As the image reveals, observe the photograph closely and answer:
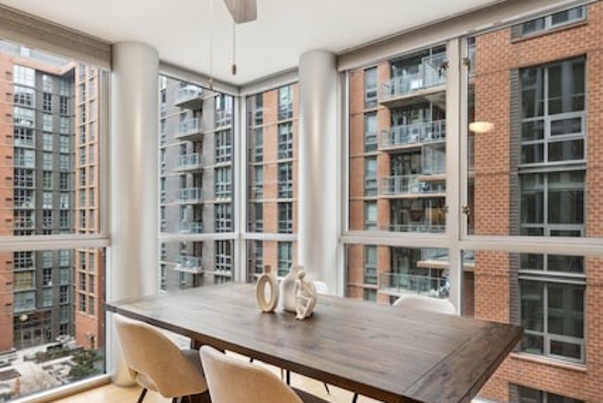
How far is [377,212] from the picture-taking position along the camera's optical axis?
10.9ft

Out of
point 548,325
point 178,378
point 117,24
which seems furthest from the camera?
point 117,24

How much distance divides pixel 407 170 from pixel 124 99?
2.30 meters

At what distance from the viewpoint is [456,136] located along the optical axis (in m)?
2.81

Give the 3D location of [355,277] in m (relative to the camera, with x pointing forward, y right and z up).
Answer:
(3.45, 0.48, -0.69)

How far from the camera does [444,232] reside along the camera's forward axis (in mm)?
2848

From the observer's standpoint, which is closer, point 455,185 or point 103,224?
point 455,185

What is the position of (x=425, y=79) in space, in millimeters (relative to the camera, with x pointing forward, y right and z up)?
(3039, 953, 912)

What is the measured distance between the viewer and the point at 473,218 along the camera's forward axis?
107 inches

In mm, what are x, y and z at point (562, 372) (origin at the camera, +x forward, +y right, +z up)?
(2307, 1646, -1075)

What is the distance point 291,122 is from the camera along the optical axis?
4.04 metres

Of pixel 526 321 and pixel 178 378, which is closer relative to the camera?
pixel 178 378

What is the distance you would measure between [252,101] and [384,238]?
2217 millimetres

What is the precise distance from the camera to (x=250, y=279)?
4.31m

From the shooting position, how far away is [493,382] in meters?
2.56

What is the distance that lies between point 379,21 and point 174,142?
2.16 metres

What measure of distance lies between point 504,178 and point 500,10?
3.58 ft

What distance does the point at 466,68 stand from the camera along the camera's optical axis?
112 inches

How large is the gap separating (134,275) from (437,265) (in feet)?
7.77

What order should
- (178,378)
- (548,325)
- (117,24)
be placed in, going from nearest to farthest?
(178,378) < (548,325) < (117,24)

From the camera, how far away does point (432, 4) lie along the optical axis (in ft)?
8.77

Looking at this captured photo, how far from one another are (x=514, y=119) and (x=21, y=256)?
11.6 feet

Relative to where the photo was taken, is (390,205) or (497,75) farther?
(390,205)
